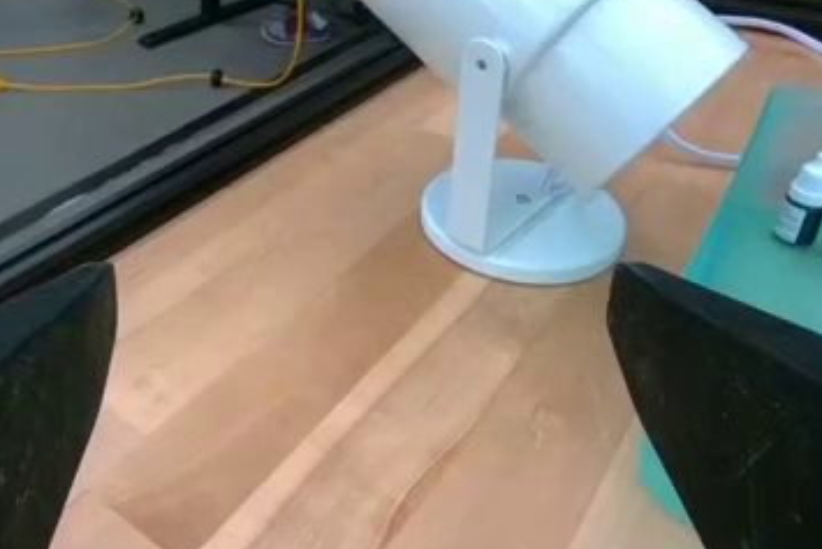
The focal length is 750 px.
In the photo, the white cylinder lamp near <538, 1> is found to the right of the gripper.
The gripper-frame vertical offset from the gripper line to the white cylinder lamp near <538, 1> comes out to 1.7 centimeters up.
Measured from the camera, the white cylinder lamp near <538, 1> is 29.7 centimeters away.
